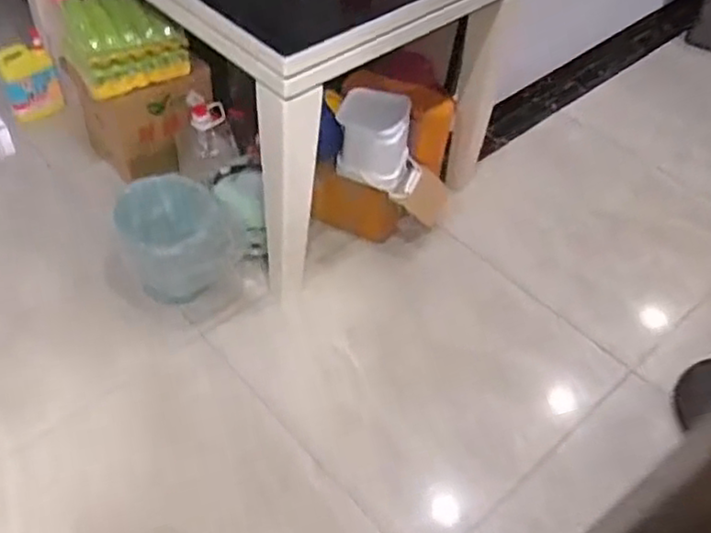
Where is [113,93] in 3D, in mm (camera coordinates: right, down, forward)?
(-668, -477, 1754)

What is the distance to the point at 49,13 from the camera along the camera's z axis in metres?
2.091

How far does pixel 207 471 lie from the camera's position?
1.429 m

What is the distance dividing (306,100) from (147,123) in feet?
2.831

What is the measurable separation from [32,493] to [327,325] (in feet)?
2.651

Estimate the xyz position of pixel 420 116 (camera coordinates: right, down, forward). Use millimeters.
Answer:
(179, -424, 1878)

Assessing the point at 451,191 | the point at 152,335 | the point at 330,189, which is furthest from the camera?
the point at 451,191

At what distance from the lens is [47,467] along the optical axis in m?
1.328

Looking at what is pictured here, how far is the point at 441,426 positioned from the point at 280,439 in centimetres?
38.8

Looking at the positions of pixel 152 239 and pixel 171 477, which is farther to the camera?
pixel 152 239

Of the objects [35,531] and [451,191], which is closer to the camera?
[35,531]

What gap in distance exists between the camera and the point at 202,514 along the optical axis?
1.375 metres

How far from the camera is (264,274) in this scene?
5.835 feet

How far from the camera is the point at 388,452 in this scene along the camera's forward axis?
1530mm

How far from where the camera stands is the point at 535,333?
1.779 metres

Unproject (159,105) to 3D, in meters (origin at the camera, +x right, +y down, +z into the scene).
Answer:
(-0.605, -0.496, 1.970)

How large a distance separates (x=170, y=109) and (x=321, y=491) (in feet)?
4.131

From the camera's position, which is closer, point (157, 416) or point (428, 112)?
point (157, 416)

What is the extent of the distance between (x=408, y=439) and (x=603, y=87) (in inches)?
59.31

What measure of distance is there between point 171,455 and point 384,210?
2.792ft

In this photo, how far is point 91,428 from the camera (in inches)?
54.66

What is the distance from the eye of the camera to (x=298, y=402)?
62.17 inches

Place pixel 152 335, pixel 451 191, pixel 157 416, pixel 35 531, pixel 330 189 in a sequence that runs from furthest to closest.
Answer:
pixel 451 191, pixel 330 189, pixel 152 335, pixel 157 416, pixel 35 531
